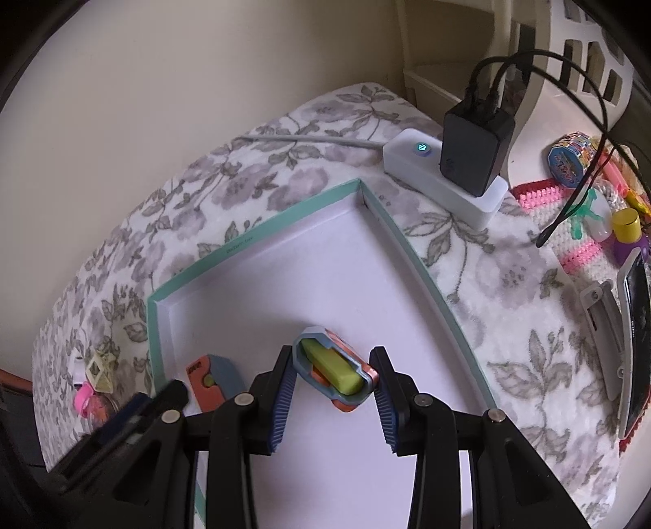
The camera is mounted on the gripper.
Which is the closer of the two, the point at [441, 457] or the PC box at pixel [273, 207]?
I can't find the PC box in this picture.

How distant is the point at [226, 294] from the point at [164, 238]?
144 mm

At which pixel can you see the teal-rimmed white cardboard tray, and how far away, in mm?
[259, 237], 199 mm

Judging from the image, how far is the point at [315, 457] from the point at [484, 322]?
152 mm

